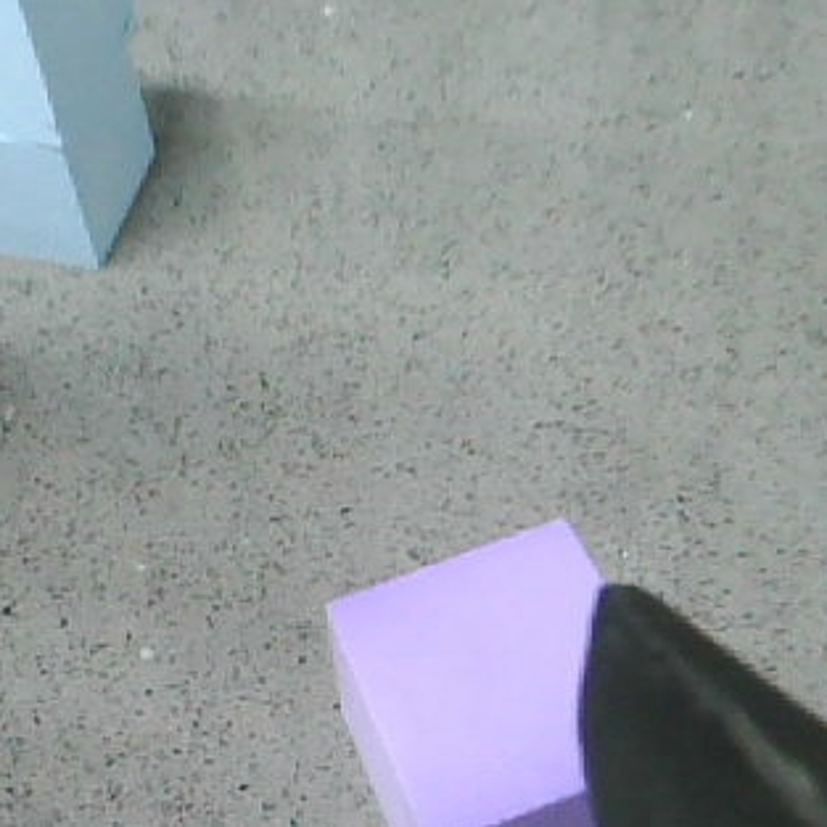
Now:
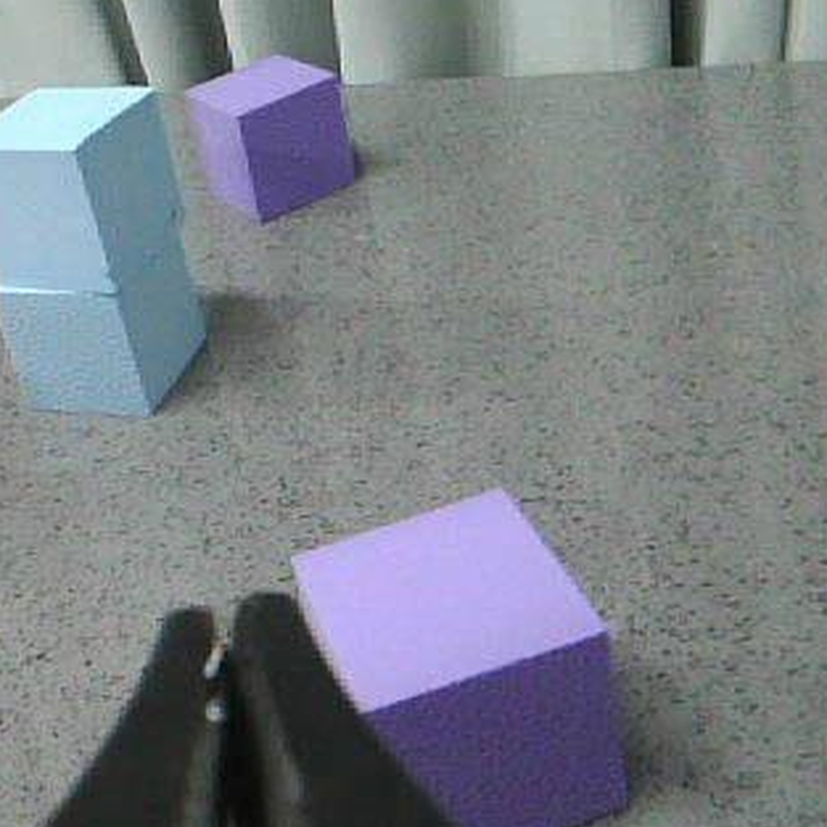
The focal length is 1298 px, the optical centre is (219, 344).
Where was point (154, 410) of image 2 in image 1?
[103, 262]
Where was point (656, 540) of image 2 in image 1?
[686, 490]
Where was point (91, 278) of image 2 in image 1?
[31, 127]
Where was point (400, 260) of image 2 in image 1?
[376, 50]
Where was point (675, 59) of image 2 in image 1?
out of view
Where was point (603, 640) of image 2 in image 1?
hidden
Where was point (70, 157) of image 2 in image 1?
out of view
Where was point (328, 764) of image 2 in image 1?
on the gripper
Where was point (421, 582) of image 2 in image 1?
[481, 658]
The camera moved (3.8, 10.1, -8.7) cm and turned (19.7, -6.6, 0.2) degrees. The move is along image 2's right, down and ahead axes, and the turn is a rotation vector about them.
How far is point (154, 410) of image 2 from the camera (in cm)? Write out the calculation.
Match in image 1: (103, 262)
Lens distortion: small
With the camera's turn undone = (103, 262) rotated by (-19.7, 6.6, -0.2) degrees = (253, 718)
Disparity in y = 718 - 410 = 308 px
Pixels from centre = 718 - 344 = 374 px
Depth = (focal length · move down - pixels from centre · move ahead) / disparity = (1298 · 10.1 - 374 · (-8.7)) / 308 = (13109.8 - (-3253.8)) / 308 = 16363.6 / 308 = 53.1 cm
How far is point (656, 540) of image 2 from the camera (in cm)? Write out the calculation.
Match in image 1: (686, 490)
Lens distortion: small
With the camera's turn undone = (686, 490) rotated by (-19.7, 6.6, -0.2) degrees = (929, 1001)
Disparity in y = 1001 - 540 = 461 px
Pixels from centre = 1001 - 344 = 657 px
Depth = (focal length · move down - pixels from centre · move ahead) / disparity = (1298 · 10.1 - 657 · (-8.7)) / 461 = (13109.8 - (-5715.9)) / 461 = 18825.7 / 461 = 40.8 cm
